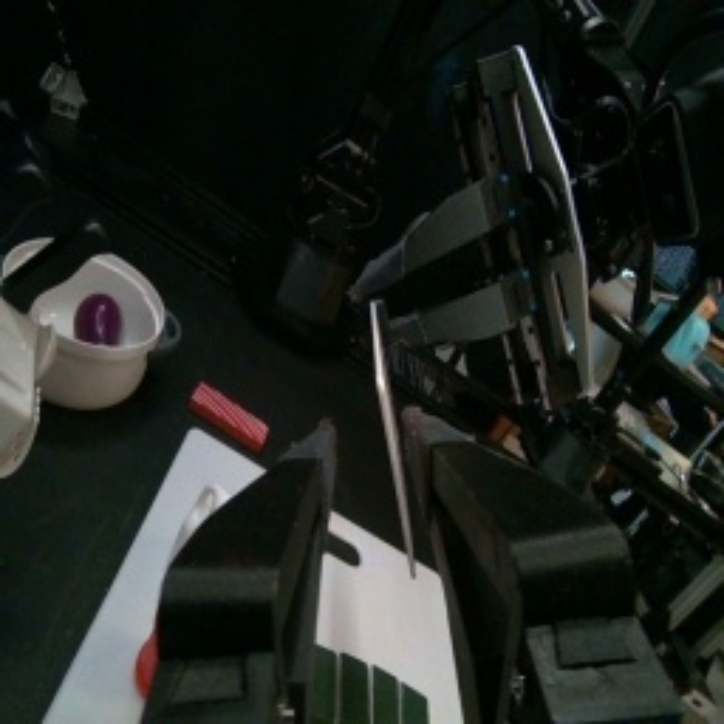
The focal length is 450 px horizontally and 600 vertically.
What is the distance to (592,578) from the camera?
0.071 meters

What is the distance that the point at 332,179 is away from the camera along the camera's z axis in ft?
1.975
